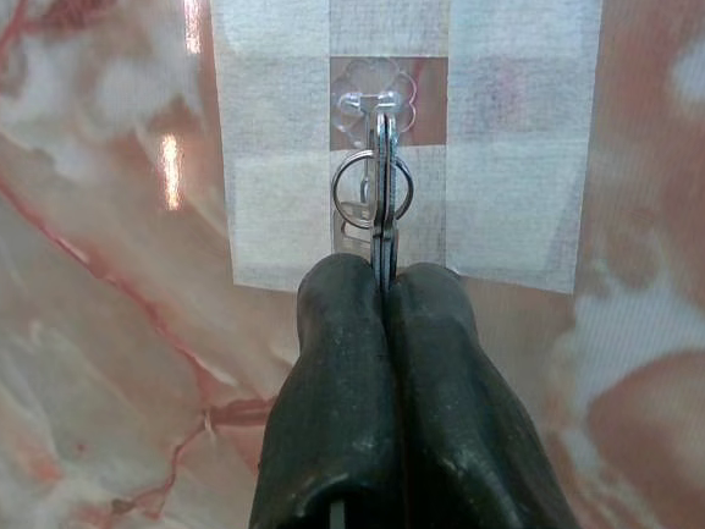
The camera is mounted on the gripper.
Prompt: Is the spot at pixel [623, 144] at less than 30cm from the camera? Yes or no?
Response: Yes

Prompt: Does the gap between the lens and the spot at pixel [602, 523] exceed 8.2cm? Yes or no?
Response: Yes

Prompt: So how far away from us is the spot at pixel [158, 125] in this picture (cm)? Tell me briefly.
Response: The estimated depth of the spot at pixel [158, 125] from the camera is 14.8cm.

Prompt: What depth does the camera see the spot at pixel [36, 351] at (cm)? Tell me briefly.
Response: The distance from the camera to the spot at pixel [36, 351] is 19.7cm.

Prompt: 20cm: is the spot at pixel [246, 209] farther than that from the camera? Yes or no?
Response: No

